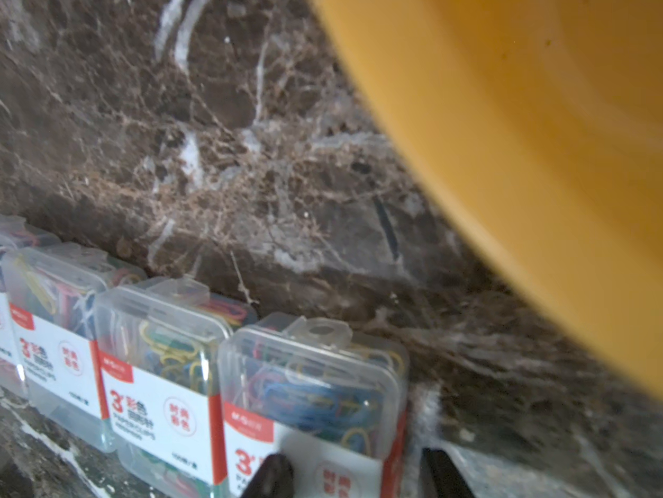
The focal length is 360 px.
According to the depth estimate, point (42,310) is fourteen centimetres from the camera.
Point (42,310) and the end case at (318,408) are eleven centimetres apart.
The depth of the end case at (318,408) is nine centimetres.
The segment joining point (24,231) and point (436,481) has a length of eighteen centimetres.
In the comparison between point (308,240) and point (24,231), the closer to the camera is point (308,240).
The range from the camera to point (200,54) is eleven centimetres.
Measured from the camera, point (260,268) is twelve centimetres away.
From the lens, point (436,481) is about eight centimetres away.
